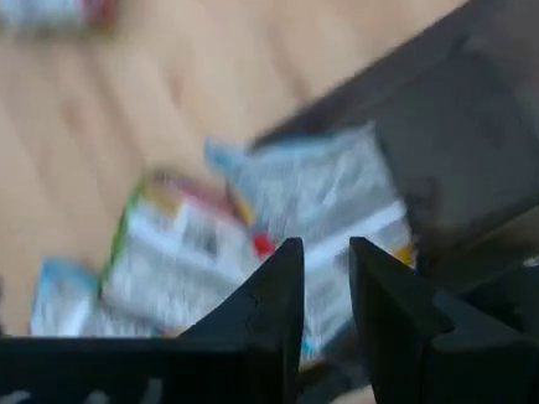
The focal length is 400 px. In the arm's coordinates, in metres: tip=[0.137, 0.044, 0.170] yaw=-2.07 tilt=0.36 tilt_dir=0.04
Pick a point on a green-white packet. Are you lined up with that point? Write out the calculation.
Green-white packet: pixel (177, 255)
Going straight down, the gripper lands at: (354, 196)
Error right in the image ~ -0.117 m
Error up in the image ~ -0.040 m
Image right, in the arm's axes = (cos(yaw), sin(yaw)) = (cos(-2.07), sin(-2.07)) = (-0.479, -0.878)
Image up, in the arm's axes = (-sin(yaw), cos(yaw)) = (0.878, -0.479)
Move = error right * image right + error up * image up = -0.117 * (-0.479, -0.878) + (-0.040) * (0.878, -0.479) = (0.021, 0.122) m
Goal = tip + move = (0.137, 0.044) + (0.021, 0.122) = (0.158, 0.166) m
Length of the move = sqrt(0.021**2 + 0.122**2) = 0.124 m
Lined up (within 0.02 m)? 0.124 >= 0.02, so no
